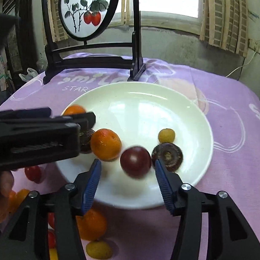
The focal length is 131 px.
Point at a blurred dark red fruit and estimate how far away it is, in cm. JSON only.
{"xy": [135, 161], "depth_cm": 14.2}
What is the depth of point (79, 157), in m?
0.184
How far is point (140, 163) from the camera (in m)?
0.142
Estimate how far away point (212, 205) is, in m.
0.062
